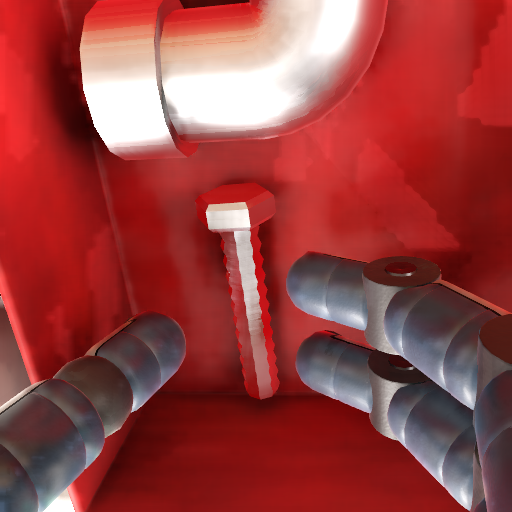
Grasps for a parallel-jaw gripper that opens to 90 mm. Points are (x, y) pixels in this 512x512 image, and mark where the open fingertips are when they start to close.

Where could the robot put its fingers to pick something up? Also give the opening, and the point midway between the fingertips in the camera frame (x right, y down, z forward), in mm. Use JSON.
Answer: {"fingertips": [[196, 293], [310, 293]], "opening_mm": 36, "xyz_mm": [-1, 12, 148]}

